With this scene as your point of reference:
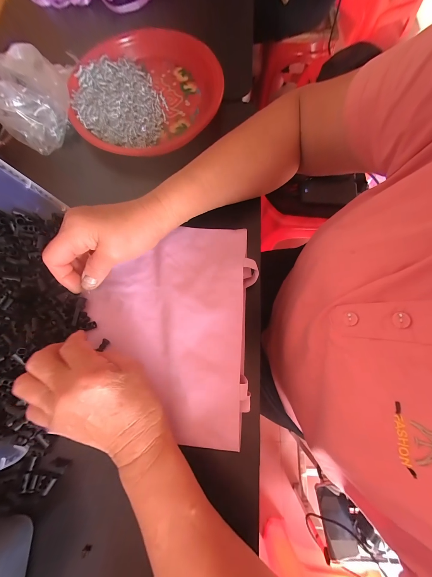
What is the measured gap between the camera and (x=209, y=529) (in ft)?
0.58

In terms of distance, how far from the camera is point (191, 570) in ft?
0.52

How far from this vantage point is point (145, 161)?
1.094ft

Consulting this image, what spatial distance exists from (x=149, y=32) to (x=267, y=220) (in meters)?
0.45

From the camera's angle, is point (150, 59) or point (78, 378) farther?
point (150, 59)

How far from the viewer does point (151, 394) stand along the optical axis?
21.4cm

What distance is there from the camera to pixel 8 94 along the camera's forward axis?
0.900 feet

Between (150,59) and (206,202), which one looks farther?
(150,59)

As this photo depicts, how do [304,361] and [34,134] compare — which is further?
[34,134]

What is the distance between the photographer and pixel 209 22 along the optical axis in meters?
0.49

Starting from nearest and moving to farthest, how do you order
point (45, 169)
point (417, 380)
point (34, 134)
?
point (417, 380) < point (34, 134) < point (45, 169)

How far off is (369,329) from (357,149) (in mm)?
183

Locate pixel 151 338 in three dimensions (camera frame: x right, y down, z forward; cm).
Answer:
(-7.9, 6.1, 26.9)

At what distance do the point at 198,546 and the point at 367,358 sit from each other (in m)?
0.20

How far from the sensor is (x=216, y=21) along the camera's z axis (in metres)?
0.49

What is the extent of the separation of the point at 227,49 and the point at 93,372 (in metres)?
0.85

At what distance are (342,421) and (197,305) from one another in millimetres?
180

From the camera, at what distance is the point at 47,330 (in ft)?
0.84

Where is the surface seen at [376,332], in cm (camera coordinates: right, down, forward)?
(13.8, 3.7, 18.9)

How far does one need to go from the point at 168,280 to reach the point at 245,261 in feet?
0.32

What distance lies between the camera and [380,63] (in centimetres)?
19.2

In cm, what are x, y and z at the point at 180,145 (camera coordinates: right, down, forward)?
(-5.3, -21.4, 33.0)

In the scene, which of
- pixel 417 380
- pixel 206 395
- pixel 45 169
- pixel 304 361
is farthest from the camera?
pixel 45 169
